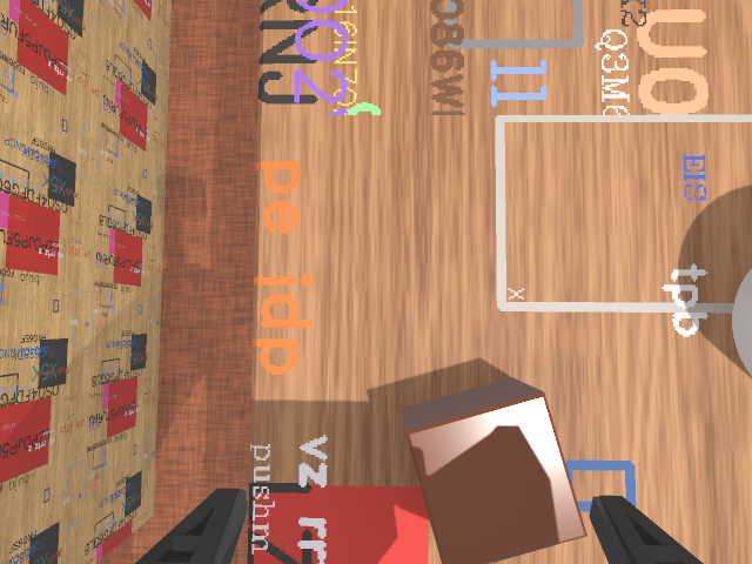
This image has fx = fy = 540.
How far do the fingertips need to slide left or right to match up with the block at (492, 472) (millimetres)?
right: 22 mm
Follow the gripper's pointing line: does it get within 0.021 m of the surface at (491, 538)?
no
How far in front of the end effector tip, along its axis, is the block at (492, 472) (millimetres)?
31 mm
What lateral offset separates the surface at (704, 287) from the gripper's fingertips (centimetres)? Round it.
right: 10 cm
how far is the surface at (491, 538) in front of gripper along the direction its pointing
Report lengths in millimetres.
23 mm
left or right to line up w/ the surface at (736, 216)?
right
